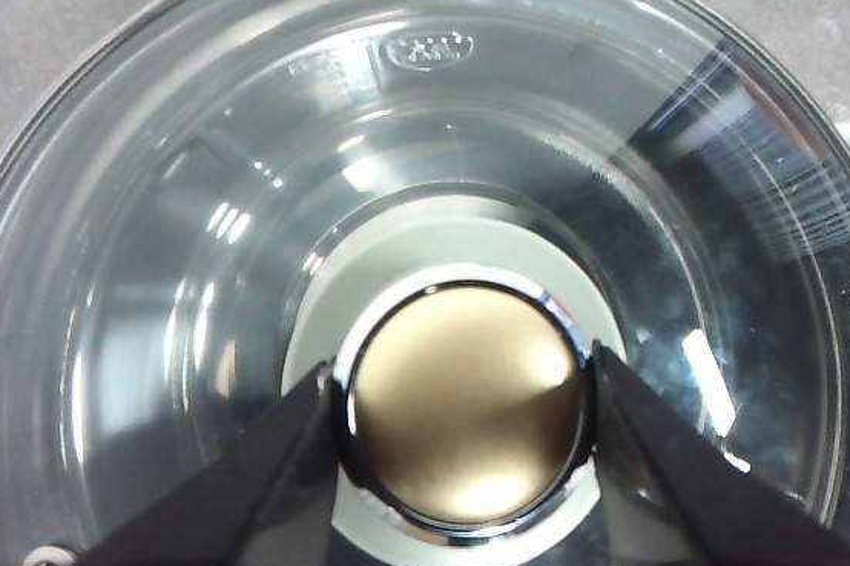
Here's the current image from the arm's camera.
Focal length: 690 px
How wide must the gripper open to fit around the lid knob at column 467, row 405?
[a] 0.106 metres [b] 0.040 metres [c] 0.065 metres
b
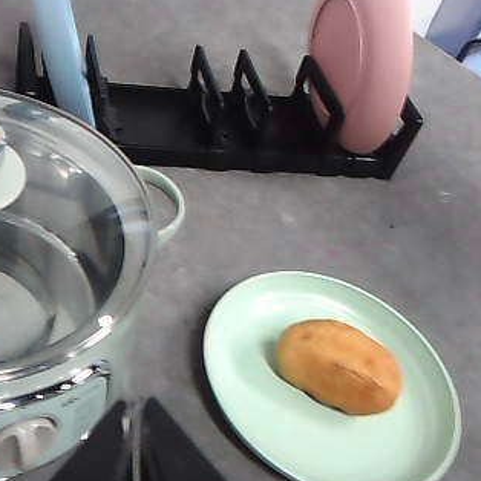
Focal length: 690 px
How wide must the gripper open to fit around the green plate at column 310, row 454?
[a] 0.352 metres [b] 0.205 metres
b
